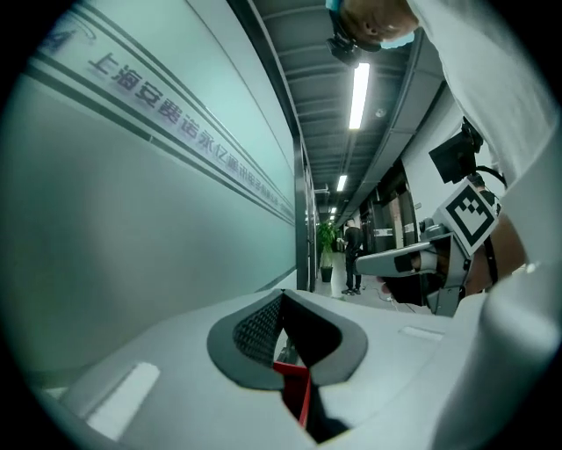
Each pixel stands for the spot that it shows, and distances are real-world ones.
Report the point-to-point distance between the spot at pixel (x=310, y=137) and the spot at pixel (x=249, y=133).

3.080m

Please compute the straight-line distance between the spot at pixel (x=342, y=282) and the spot at pixel (x=169, y=257).

4.058m

How far is the spot at pixel (x=366, y=131) from me, looking through this camera?

2.485m

